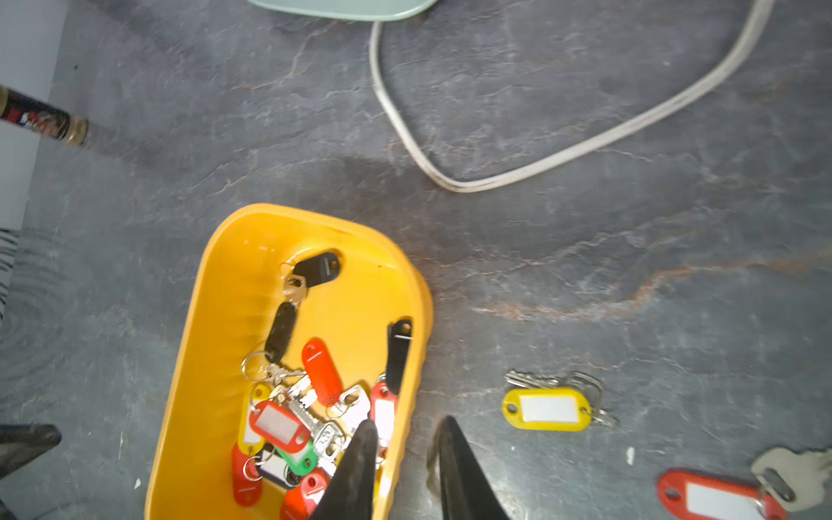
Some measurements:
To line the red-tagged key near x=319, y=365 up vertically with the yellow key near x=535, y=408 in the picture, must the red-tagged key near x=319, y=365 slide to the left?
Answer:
no
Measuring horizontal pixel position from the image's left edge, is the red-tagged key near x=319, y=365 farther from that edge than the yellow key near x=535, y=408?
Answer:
no
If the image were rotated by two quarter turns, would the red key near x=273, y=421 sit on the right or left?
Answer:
right
